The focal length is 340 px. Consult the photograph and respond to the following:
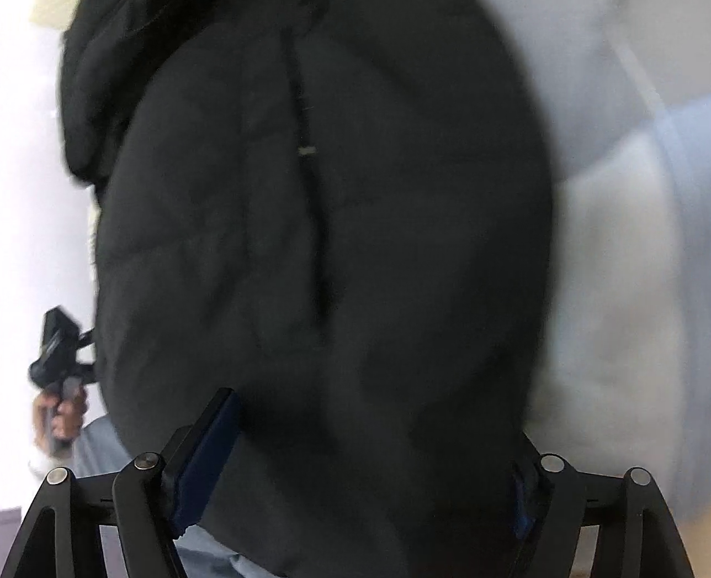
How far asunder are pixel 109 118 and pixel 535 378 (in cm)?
38.0

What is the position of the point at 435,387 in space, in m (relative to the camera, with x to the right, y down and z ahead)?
(0.023, 0.028, 0.093)

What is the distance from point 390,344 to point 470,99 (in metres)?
0.083

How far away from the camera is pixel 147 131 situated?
0.178m

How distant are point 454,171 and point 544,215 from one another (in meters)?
0.031

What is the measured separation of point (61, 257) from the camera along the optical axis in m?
0.979

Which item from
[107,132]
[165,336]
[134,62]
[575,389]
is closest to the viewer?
[575,389]

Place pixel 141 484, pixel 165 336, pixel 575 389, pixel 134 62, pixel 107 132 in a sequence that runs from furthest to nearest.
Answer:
pixel 107 132 > pixel 134 62 > pixel 165 336 > pixel 575 389 > pixel 141 484

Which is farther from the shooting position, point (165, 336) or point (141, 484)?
point (165, 336)

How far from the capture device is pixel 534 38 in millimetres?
86

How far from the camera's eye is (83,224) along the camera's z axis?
1.037m

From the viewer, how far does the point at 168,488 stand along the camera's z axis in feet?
0.216

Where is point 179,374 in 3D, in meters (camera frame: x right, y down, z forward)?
(-0.084, 0.040, 0.144)

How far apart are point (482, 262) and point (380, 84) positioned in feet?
0.243

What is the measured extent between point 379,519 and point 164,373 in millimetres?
122

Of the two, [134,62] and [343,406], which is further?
[134,62]

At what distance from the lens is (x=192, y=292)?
14.9 cm

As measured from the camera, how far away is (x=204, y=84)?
16.5 cm

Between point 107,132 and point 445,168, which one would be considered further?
point 107,132

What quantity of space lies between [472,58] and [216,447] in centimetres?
15.6

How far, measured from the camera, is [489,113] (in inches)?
3.59

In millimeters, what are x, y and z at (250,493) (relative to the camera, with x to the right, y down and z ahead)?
(-42, 82, 114)

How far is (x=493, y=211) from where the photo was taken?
9.4cm
